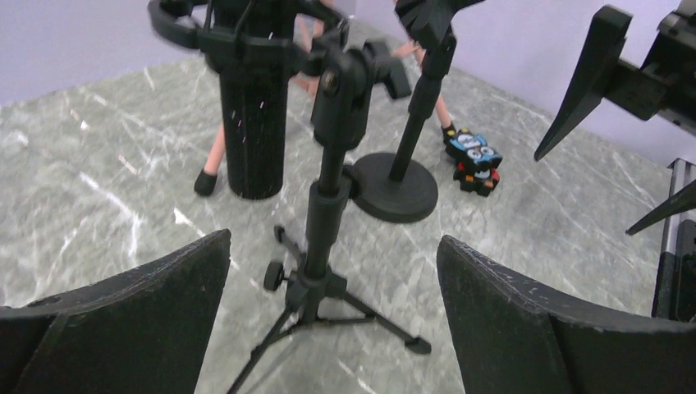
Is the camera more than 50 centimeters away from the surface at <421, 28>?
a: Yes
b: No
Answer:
b
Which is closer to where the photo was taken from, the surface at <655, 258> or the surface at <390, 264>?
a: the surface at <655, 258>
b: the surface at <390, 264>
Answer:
b
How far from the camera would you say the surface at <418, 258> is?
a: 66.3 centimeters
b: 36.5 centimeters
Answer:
b
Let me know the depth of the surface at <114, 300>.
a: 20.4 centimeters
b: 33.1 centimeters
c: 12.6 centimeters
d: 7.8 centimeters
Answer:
d
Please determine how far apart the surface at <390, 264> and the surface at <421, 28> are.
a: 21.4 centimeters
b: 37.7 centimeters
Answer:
a
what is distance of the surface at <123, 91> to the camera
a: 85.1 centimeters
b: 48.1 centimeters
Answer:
b
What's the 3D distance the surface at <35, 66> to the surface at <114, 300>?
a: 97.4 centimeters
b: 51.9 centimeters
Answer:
b
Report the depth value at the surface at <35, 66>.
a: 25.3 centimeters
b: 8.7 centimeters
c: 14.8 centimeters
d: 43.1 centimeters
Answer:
d
